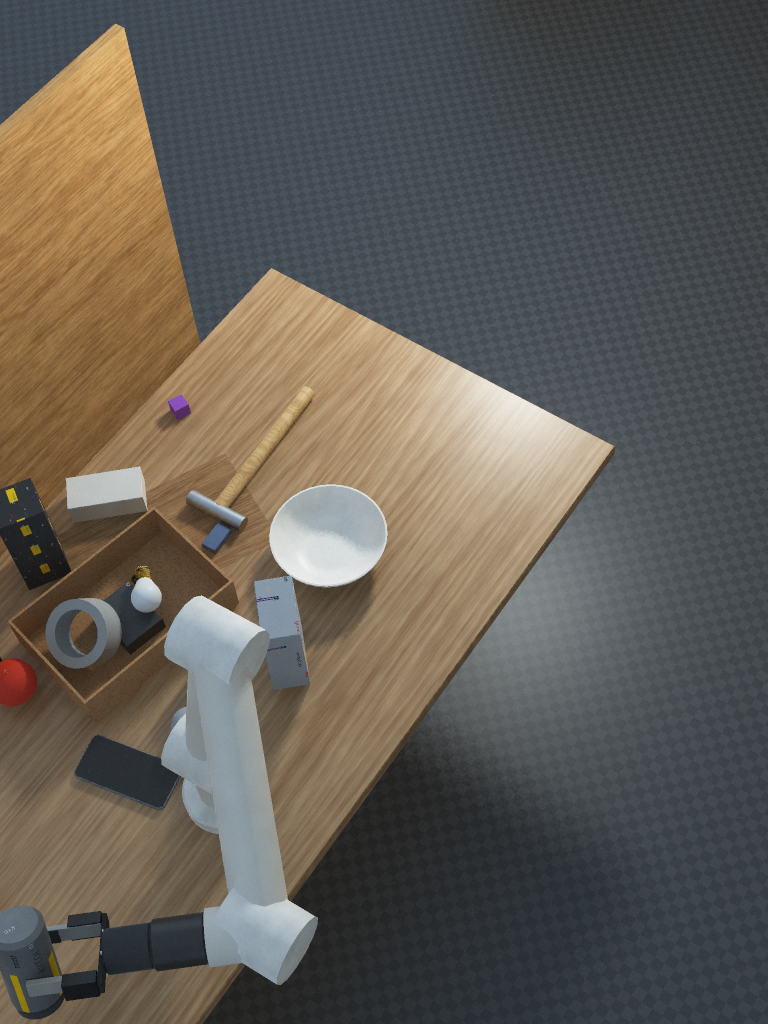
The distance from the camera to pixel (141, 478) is 7.9 ft.
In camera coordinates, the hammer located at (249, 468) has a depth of 8.0 ft.
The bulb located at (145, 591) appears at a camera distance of 7.4 ft.
